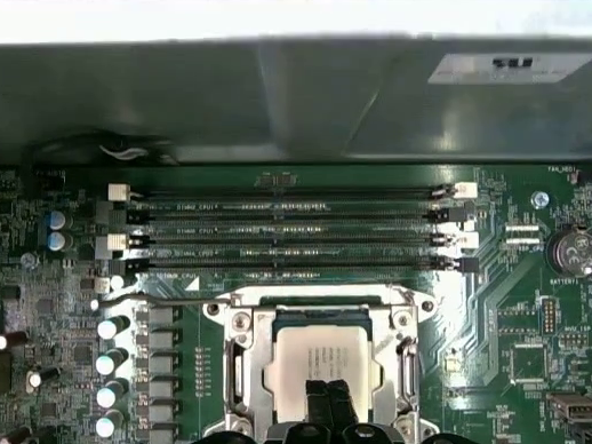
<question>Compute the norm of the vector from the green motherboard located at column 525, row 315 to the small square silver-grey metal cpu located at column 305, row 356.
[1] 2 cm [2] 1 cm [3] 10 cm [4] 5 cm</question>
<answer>[3] 10 cm</answer>
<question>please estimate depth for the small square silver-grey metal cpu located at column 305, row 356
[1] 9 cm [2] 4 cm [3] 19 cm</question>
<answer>[3] 19 cm</answer>
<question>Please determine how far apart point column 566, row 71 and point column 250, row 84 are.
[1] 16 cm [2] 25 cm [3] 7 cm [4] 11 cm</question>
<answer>[3] 7 cm</answer>
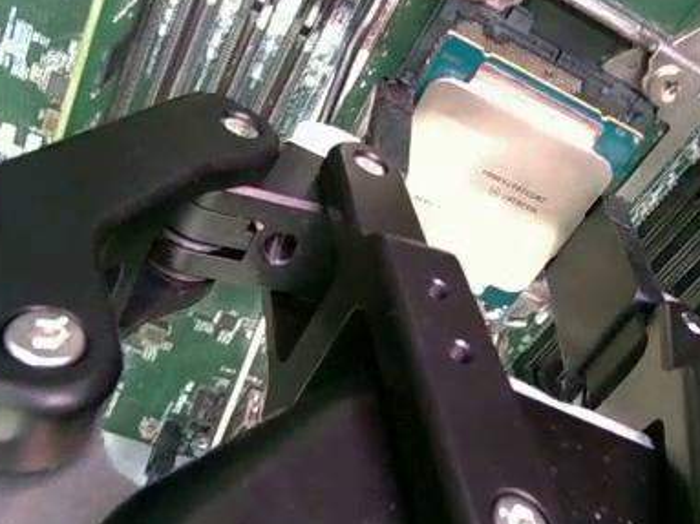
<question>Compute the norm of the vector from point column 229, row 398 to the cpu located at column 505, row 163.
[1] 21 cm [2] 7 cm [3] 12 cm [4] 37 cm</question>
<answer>[3] 12 cm</answer>
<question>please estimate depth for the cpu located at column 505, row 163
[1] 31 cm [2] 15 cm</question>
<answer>[2] 15 cm</answer>
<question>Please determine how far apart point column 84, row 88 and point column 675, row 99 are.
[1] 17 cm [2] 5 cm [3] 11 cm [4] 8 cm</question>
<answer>[3] 11 cm</answer>
